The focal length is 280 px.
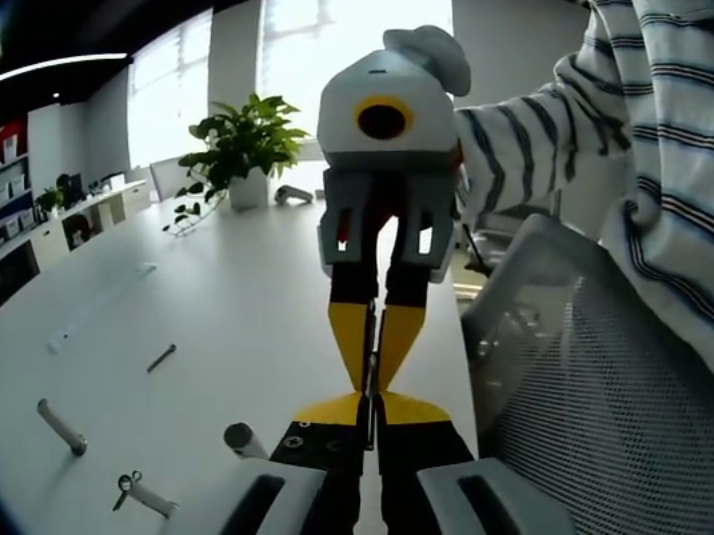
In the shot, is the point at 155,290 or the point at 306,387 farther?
the point at 155,290

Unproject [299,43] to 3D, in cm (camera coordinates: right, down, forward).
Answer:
(-54.9, -207.5, 196.5)

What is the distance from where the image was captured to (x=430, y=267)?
0.478 ft

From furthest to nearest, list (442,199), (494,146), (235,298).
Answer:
1. (235,298)
2. (494,146)
3. (442,199)

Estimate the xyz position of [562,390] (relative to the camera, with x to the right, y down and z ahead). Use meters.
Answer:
(0.170, 0.102, 0.172)

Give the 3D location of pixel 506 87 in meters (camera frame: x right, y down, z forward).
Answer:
(1.243, -1.528, 1.773)

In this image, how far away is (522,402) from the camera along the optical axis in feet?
0.669

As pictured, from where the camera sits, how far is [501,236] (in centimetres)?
129.8

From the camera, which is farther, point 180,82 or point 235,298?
point 180,82

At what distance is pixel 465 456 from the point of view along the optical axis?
0.061 metres

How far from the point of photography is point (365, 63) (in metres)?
0.112

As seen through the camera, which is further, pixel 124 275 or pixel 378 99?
pixel 124 275

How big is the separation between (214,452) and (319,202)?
2.520ft

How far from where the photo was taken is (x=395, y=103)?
0.114 m

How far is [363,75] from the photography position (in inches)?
4.28

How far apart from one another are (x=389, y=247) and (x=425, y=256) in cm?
39.1

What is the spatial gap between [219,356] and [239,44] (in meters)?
2.997

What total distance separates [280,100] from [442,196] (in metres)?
0.747

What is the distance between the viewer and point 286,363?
27.7 centimetres

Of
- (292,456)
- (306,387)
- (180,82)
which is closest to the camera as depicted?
(292,456)

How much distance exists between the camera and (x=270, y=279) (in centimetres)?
43.4

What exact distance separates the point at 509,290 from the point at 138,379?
1.442ft
